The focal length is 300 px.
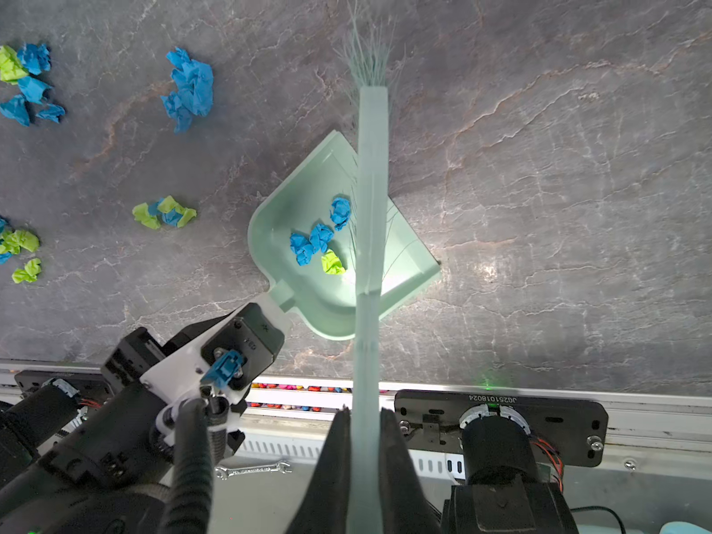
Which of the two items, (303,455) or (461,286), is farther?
(303,455)

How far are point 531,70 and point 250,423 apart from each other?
46.4 cm

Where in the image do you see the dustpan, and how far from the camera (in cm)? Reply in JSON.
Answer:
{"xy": [281, 240], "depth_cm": 29.5}

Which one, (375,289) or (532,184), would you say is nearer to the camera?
(375,289)

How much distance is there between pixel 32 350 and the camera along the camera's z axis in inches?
18.56

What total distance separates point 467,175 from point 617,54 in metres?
0.113

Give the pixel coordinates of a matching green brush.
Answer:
[371, 185]

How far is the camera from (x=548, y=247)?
0.787 feet

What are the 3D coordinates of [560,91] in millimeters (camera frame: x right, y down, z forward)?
(143, -114, 202)

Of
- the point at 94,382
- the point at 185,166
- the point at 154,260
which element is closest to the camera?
the point at 185,166

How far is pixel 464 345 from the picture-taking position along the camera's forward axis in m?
0.290

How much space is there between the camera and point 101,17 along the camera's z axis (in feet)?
0.851

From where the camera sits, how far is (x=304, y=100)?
0.244m

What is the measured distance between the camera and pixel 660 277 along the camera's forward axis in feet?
0.750

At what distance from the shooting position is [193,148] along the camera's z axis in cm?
28.4

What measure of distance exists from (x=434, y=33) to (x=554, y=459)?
0.380m

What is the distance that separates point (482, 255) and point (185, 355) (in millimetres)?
229

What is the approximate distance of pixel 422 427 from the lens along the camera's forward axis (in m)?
0.333

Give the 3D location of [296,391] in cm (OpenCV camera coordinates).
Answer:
(-7.2, 14.2, 37.2)
